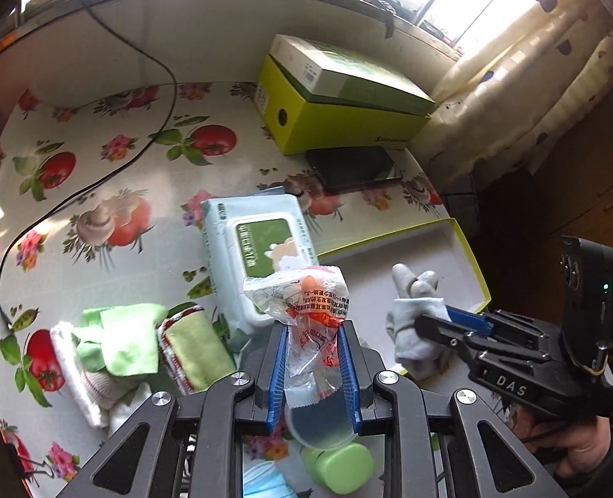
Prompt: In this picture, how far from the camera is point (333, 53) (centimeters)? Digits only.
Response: 29.6

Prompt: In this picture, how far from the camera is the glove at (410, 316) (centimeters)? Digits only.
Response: 19.4

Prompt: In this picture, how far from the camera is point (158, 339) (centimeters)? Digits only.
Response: 18.2

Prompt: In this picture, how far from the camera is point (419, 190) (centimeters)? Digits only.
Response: 43.5

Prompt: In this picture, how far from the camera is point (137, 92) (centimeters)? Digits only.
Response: 31.0

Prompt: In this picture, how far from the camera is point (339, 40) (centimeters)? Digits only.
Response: 35.1

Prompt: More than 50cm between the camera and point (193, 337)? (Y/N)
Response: N

